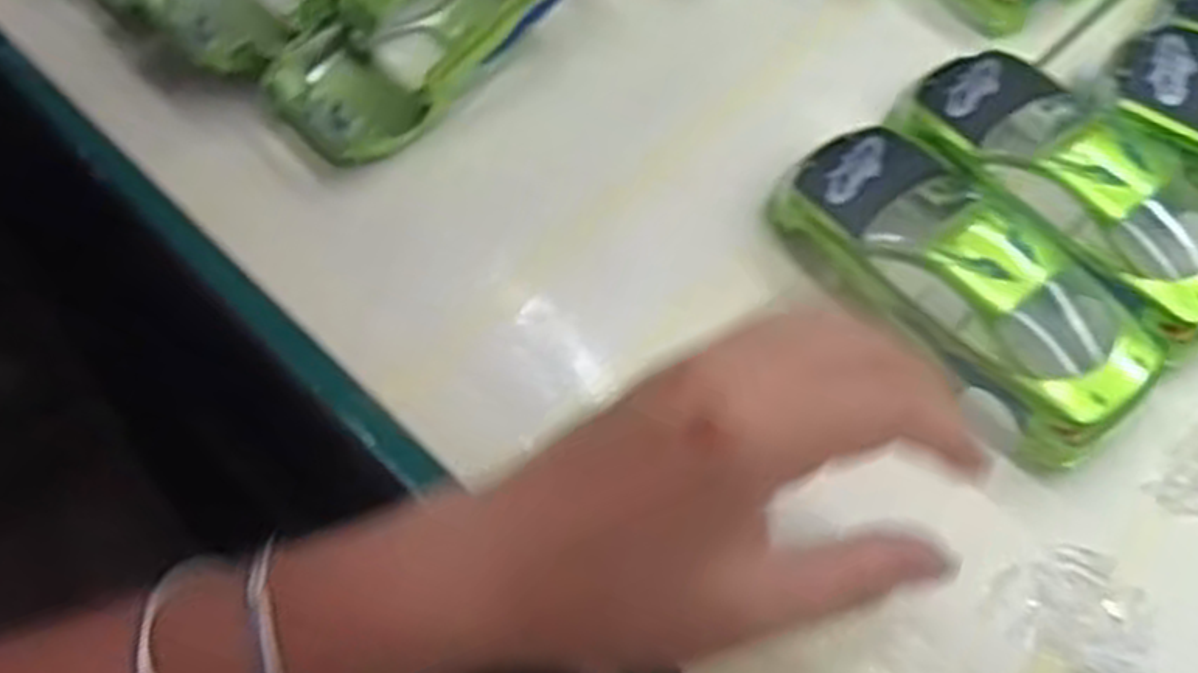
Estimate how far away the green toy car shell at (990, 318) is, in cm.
38.1
